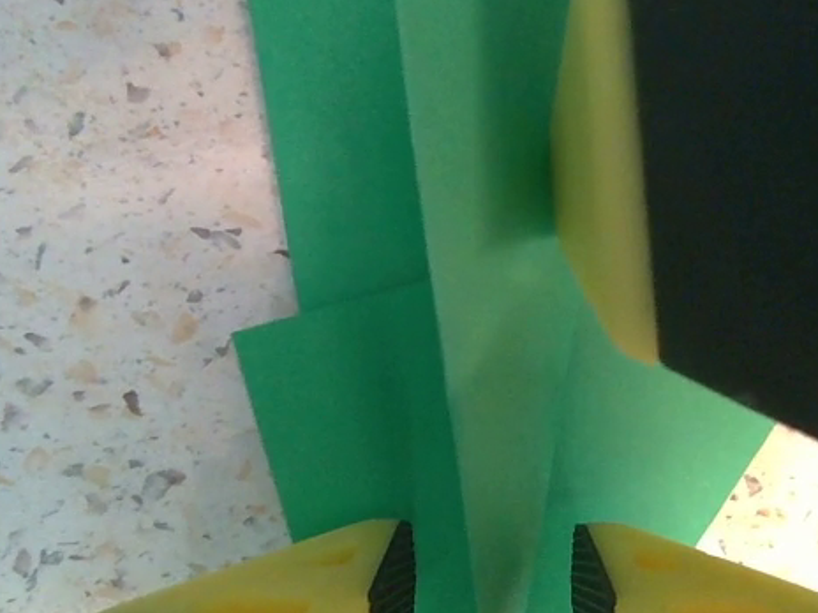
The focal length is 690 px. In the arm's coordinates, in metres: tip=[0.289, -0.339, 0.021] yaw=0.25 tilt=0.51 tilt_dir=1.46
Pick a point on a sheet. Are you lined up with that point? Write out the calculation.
Sheet: at (344, 409)
Spot straight below the gripper: (482, 532)
Offset right in the image ≈ -0.020 m
Offset up in the image ≈ 0.020 m
Image right, in the arm's axes = (cos(yaw), sin(yaw)) = (cos(0.25), sin(0.25)) = (0.969, 0.247)
Image up, in the arm's axes = (-sin(yaw), cos(yaw)) = (-0.247, 0.969)
Move = offset right · image right + offset up · image up = -0.020 · (0.969, 0.247) + 0.020 · (-0.247, 0.969) = (-0.024, 0.014) m
Target = tip + move = (0.289, -0.339) + (-0.024, 0.014) = (0.265, -0.325) m
Length of the move = √((-0.024)² + 0.014²) = 0.028 m
Lined up (within 0.02 m)? 0.028 ≥ 0.02, so no
